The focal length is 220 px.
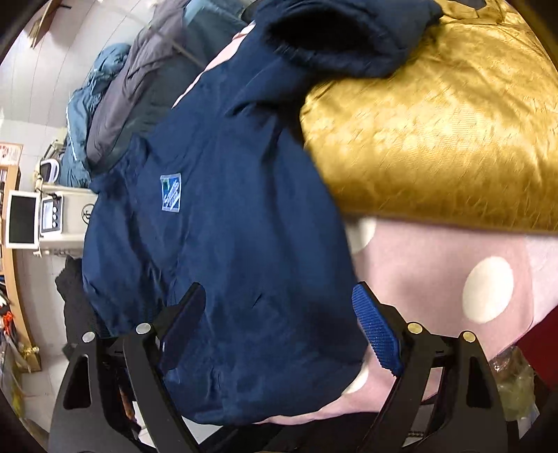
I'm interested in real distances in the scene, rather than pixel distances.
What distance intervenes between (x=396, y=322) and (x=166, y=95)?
0.910 metres

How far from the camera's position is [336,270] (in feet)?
0.504

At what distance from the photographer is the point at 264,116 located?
0.575 ft

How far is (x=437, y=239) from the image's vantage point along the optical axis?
0.139m

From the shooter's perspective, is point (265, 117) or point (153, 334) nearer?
point (153, 334)

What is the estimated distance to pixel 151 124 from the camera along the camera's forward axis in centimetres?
78.5

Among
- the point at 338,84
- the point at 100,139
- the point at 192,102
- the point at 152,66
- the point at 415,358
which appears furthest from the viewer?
the point at 100,139

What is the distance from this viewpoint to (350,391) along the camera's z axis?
0.569 ft

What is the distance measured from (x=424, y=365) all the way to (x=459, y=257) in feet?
0.431

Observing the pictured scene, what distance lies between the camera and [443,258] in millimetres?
135

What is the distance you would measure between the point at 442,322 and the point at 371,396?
0.113 meters

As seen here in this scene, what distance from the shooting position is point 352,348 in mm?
159

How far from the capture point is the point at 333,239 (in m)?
0.154

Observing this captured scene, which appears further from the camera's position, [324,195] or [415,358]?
[324,195]

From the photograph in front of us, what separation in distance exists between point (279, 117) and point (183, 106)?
0.184m

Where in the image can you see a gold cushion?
[453, 139]

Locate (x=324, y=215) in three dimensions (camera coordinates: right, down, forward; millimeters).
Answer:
(36, -7, 155)

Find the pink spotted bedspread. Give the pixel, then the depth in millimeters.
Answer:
[453,265], 129 millimeters

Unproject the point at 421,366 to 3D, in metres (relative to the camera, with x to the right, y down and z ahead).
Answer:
(0.046, 0.044, 0.045)
